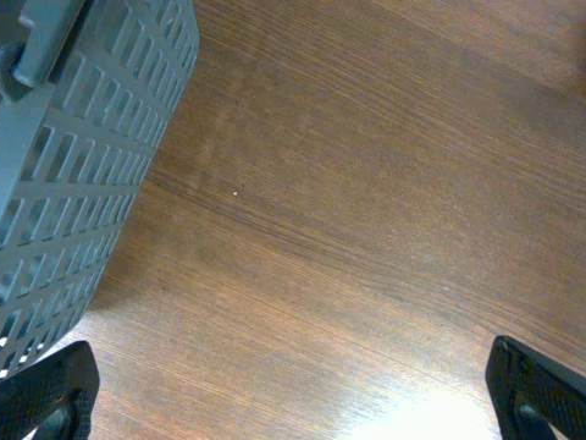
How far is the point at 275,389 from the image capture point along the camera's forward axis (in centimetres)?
42.6

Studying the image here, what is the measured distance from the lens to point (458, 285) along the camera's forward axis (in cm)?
42.6

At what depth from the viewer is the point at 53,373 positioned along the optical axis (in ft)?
0.262

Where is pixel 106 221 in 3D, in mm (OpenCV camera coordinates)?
(-164, 2, 348)

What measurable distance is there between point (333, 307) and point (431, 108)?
0.237 meters

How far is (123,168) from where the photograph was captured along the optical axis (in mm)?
326

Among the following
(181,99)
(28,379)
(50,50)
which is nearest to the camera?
(28,379)

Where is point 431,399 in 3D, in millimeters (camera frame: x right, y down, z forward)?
(151, 195, 429)

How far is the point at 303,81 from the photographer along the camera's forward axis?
1.369ft

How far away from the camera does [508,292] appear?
1.403ft

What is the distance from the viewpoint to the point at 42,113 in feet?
0.551

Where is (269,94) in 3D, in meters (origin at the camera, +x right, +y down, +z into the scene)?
(-0.025, -0.131, 0.417)

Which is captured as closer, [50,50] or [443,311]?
[50,50]

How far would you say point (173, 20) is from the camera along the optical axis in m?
0.289

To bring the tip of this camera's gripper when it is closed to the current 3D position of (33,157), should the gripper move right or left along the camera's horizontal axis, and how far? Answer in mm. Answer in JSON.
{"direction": "left", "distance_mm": 122}

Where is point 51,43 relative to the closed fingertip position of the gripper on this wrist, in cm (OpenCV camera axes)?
(-9.6, -10.5, 6.3)

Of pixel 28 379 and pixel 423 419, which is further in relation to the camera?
pixel 423 419

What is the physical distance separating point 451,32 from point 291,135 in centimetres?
20.3

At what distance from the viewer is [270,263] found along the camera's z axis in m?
0.421

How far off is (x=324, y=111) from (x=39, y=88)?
0.295 meters

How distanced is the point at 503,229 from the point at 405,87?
0.609 feet

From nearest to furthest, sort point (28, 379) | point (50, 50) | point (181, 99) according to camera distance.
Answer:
1. point (28, 379)
2. point (50, 50)
3. point (181, 99)

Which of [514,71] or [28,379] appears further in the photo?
[514,71]

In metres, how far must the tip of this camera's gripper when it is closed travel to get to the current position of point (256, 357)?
0.350

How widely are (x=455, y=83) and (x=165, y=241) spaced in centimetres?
35.1

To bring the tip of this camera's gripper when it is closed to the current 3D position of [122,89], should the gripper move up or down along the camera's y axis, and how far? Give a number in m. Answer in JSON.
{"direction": "up", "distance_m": 0.117}

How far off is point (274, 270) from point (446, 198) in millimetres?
200
